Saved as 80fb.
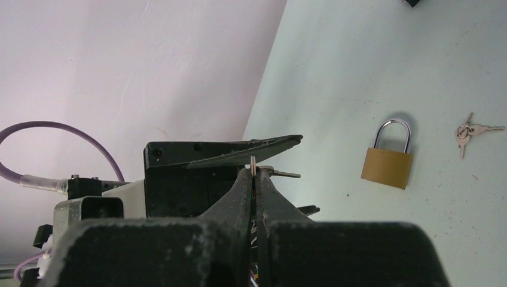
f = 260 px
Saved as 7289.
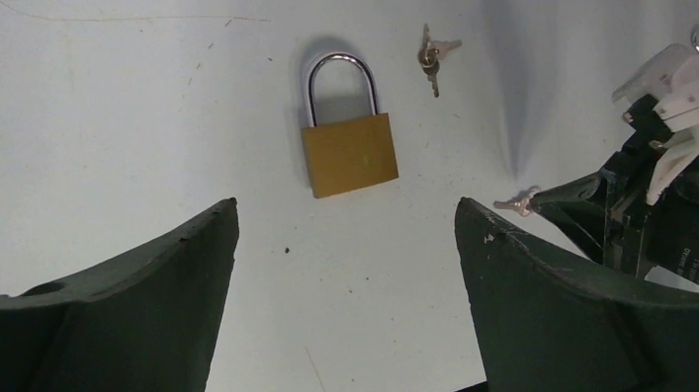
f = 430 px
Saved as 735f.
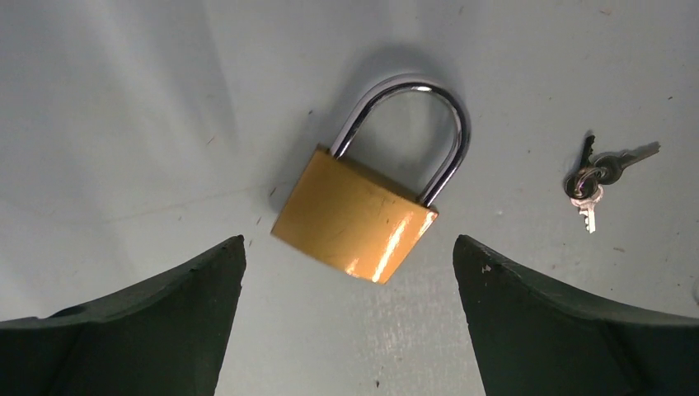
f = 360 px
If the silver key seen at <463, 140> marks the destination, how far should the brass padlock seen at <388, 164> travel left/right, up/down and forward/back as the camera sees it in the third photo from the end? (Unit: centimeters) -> 6.4 cm right; 3.3 cm up; 5.6 cm back
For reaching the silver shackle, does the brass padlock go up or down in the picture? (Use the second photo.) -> up
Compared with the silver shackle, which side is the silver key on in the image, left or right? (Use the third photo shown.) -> right
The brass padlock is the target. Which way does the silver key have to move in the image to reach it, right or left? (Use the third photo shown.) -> left
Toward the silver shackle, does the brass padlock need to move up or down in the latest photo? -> up
